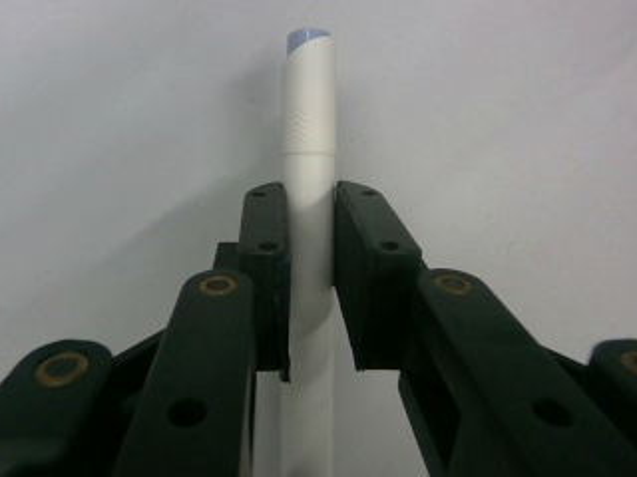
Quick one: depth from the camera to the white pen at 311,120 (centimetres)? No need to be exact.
Approx. 9 cm.
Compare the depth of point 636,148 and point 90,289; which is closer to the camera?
Point 90,289.
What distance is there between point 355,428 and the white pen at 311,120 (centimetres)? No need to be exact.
Approx. 9 cm.
